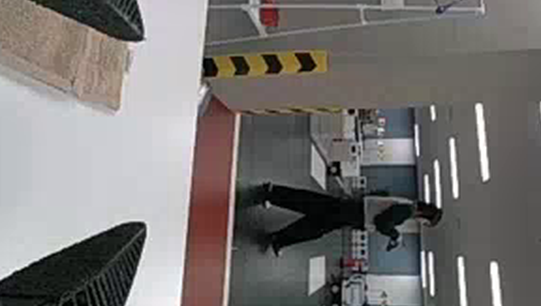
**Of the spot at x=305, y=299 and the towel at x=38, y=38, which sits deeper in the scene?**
The spot at x=305, y=299 lies farther out.

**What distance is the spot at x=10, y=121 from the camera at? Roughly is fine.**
29 centimeters.

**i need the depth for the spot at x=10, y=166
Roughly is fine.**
29 centimeters or so.

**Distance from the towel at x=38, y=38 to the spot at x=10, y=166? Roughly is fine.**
Looks like 9 centimeters.

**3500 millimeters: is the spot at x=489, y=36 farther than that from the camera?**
No

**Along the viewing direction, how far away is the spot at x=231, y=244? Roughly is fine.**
Approximately 315 centimeters.

